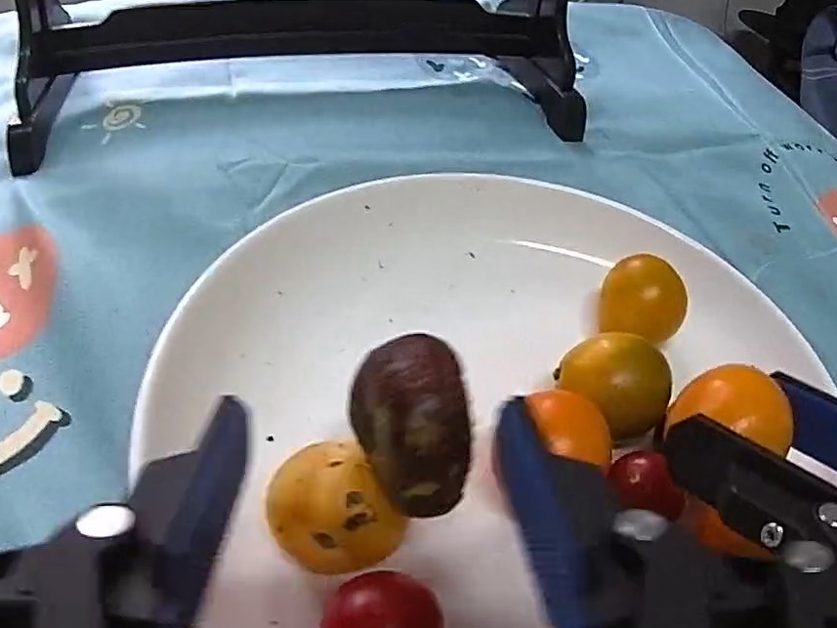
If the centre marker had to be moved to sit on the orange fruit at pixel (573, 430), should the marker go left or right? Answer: Right
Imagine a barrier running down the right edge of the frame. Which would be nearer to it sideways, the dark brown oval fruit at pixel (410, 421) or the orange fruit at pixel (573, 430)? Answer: The orange fruit
